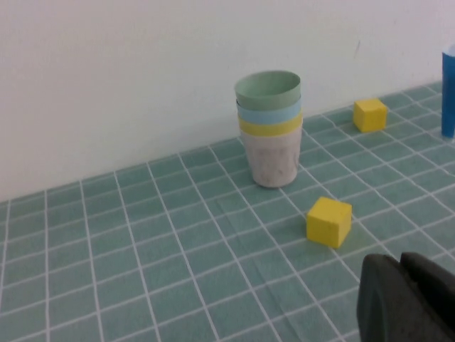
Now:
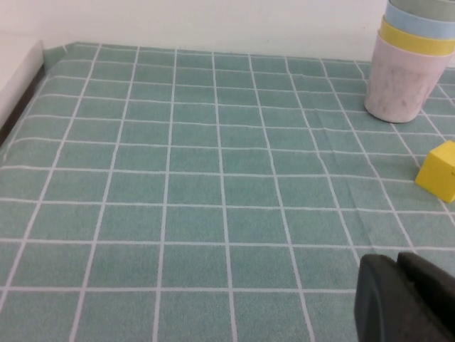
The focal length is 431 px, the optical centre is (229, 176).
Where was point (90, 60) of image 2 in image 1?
[4, 222]
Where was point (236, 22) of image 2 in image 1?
[125, 141]
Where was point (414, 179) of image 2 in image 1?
[306, 236]
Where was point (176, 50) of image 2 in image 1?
[81, 181]
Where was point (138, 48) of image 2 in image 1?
[45, 192]
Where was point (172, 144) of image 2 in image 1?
[97, 281]
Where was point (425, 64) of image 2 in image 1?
[282, 140]
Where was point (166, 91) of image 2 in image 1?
[79, 228]
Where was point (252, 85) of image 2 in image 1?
[156, 193]
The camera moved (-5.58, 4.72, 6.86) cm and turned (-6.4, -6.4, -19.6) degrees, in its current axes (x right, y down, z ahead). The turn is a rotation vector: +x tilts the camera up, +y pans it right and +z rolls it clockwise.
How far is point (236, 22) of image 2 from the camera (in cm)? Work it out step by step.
In image 1: (125, 141)
Lens distortion: small
Corrected for the turn = (125, 141) rotated by (6.4, 6.4, 19.6) degrees = (198, 69)
Parallax in y = 69 − 22 = 47 px
Pixels from centre = 69 − 176 = -107 px
Depth = (focal length × move down − pixels from centre × move ahead) / parallax = (431 × 4.72 − (-107) × 6.86) / 47 = (2034.32 − (-734.02)) / 47 = 2768.34 / 47 = 58.9 cm
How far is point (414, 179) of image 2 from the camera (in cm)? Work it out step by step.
In image 1: (306, 236)
Lens distortion: small
Corrected for the turn = (306, 236) rotated by (6.4, 6.4, 19.6) degrees = (338, 220)
Parallax in x = 338 − 414 = -76 px
Pixels from centre = 338 − 229 = 109 px
Depth = (focal length × move right − pixels from centre × move ahead) / parallax = (431 × (-5.58) − 109 × 6.86) / (-76) = (-2404.98 − 747.74) / (-76) = -3152.72 / (-76) = 41.5 cm
